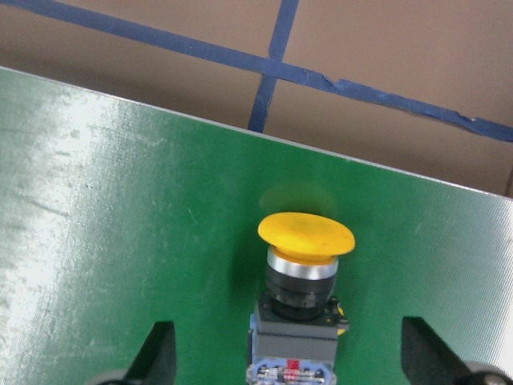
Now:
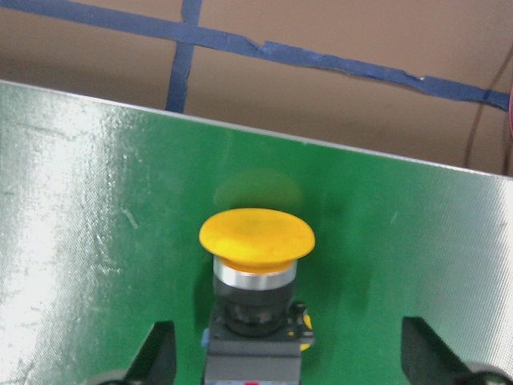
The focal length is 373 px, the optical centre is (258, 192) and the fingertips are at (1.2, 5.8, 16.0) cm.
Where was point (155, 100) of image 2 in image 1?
[238, 122]
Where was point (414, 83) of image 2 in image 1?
[465, 123]
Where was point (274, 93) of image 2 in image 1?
[343, 124]
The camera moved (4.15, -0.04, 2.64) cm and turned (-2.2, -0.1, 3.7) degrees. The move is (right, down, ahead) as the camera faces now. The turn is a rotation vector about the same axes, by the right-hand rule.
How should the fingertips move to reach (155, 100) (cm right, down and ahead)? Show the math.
In image 1: (238, 122)
Lens distortion: small
With the camera's turn undone = (238, 122) rotated by (2.2, 0.1, -3.7) degrees = (234, 109)
Parallax in x = 234 - 155 = 79 px
Pixels from centre = 234 - 258 = -24 px
Depth = (focal length * move right - pixels from centre * move ahead) / parallax = (373 * 4.15 - (-24) * 2.64) / 79 = (1547.95 - (-63.36)) / 79 = 1611.31 / 79 = 20.4 cm
Right of the camera = (x - centre x) * depth / focal length = (155 - 258) * 20.4 / 373 = -5.6 cm
Down from the camera = (y - centre y) * depth / focal length = (100 - 192) * 20.4 / 373 = -5.0 cm
Offset = (right, down, depth) - fingertips = (-5.6, -5.0, 20.4) - (1.2, 5.8, 16.0) = (-6.8, -10.8, 4.4) cm
Would the fingertips close on that exact spot? no
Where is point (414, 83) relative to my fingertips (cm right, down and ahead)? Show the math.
In image 1: (465, 123)
Lens distortion: small
With the camera's turn undone = (465, 123) rotated by (2.2, 0.1, -3.7) degrees = (462, 95)
Parallax in x = 462 - 414 = 48 px
Pixels from centre = 462 - 258 = 204 px
Depth = (focal length * move right - pixels from centre * move ahead) / parallax = (373 * 4.15 - 204 * 2.64) / 48 = (1547.95 - 538.56) / 48 = 1009.39 / 48 = 21.0 cm
Right of the camera = (x - centre x) * depth / focal length = (414 - 258) * 21.0 / 373 = 8.8 cm
Down from the camera = (y - centre y) * depth / focal length = (83 - 192) * 21.0 / 373 = -6.1 cm
Offset = (right, down, depth) - fingertips = (8.8, -6.1, 21.0) - (1.2, 5.8, 16.0) = (7.6, -11.9, 5.0) cm
Would the fingertips close on that exact spot? no
